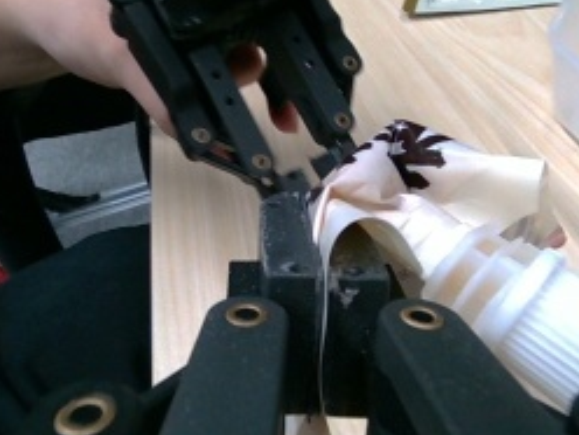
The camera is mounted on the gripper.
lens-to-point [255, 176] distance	19.0 centimeters
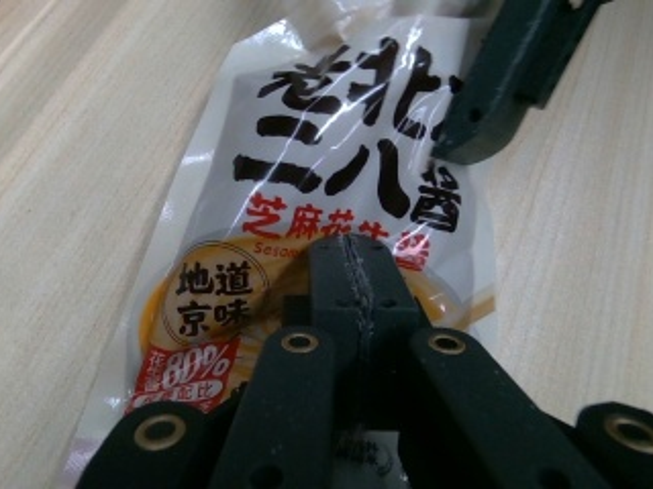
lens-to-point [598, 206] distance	14.0 centimeters
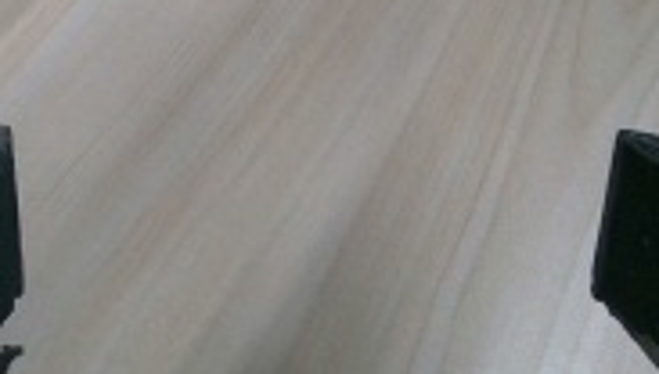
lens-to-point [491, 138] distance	18.7 centimeters
